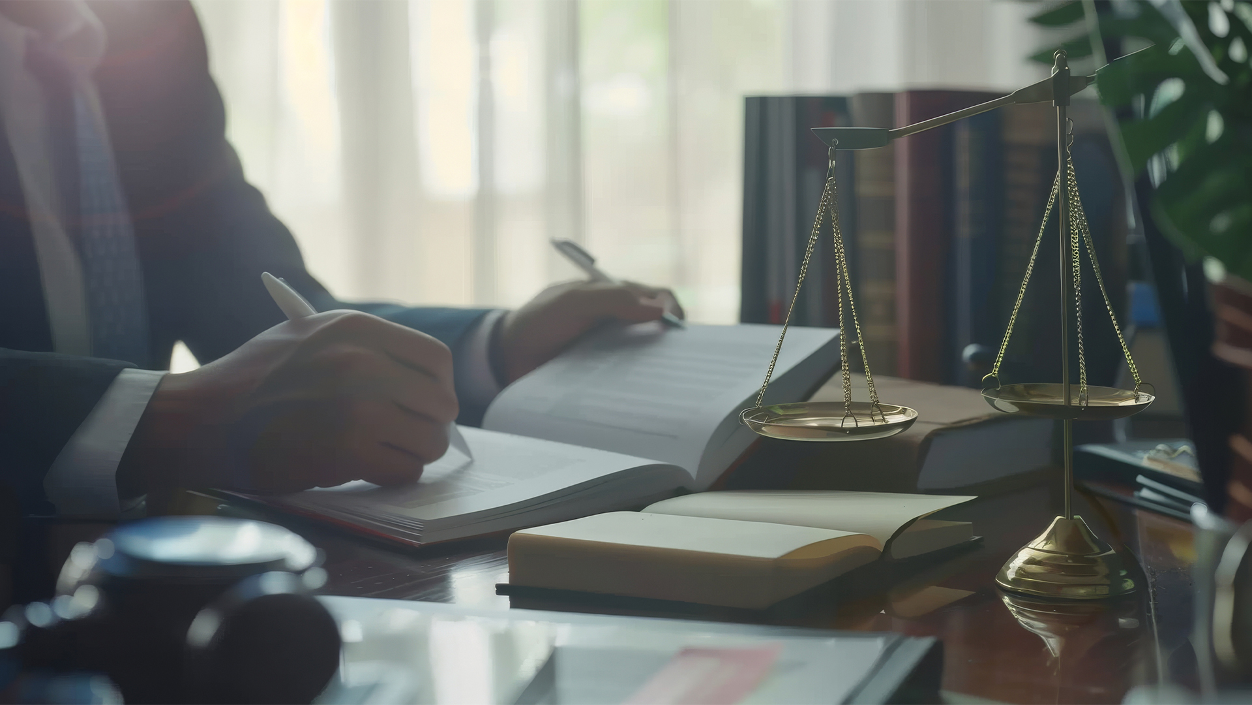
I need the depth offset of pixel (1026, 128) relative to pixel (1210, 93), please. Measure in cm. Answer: ~36.6 centimeters
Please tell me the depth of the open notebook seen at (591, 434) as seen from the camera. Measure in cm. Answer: ~56.2 centimeters
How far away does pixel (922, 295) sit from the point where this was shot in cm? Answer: ~69.7 centimeters
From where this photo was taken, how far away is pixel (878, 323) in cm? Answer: ~72.4 centimeters
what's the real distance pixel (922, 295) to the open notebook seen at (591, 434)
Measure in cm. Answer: ~22.3 centimeters
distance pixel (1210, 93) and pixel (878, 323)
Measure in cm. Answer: ~42.1 centimeters
